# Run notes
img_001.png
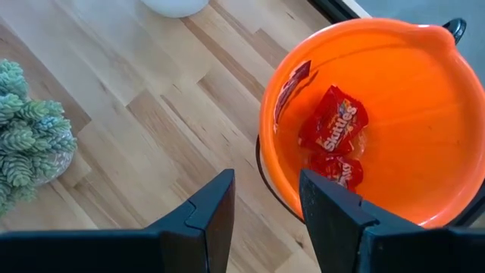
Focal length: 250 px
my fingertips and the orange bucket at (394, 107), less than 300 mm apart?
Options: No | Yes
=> Yes
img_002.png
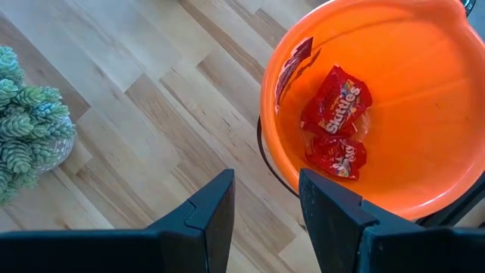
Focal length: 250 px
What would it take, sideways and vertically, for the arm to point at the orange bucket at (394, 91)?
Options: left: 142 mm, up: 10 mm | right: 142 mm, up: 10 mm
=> right: 142 mm, up: 10 mm
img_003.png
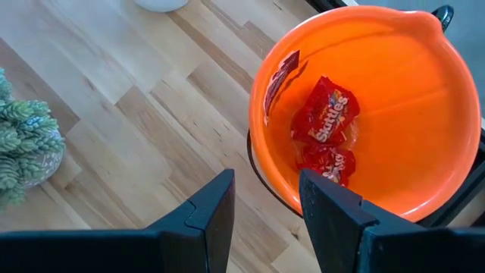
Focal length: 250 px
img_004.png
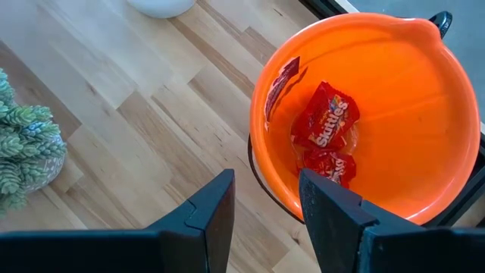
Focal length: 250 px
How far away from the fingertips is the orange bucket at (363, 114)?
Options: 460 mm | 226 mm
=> 226 mm
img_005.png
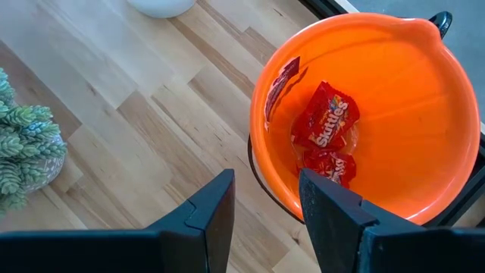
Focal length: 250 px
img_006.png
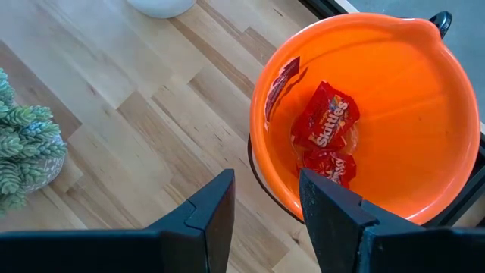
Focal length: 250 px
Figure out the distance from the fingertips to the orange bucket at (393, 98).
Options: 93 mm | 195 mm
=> 195 mm
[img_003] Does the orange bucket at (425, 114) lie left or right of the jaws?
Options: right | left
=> right
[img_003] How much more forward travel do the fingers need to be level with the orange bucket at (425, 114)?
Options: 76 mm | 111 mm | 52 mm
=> 111 mm
